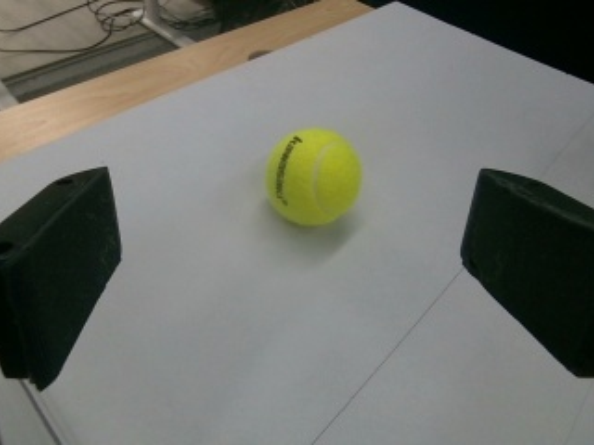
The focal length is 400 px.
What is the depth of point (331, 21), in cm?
58.2
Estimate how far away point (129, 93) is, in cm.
42.2
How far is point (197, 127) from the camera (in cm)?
35.8
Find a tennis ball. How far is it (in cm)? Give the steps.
Pixel: (312, 173)
Endpoints: (313, 128), (313, 225)
Apparent size = 225 - 128 = 97 px
True size ≈ 6.3 cm
Distance from the camera = focal length · true size / apparent size = 400 · 6.3 / 97 = 26.0 cm
